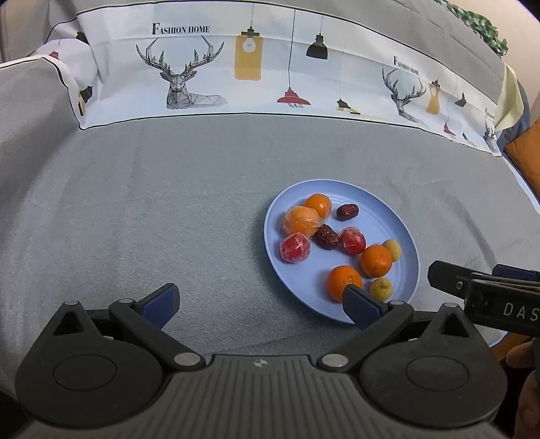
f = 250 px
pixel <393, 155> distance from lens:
0.46 m
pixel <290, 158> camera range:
0.39 m
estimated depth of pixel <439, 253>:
0.32 m
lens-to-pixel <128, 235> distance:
0.26 m
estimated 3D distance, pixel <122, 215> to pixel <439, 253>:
0.45 m
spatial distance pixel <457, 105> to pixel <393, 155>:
0.57 m
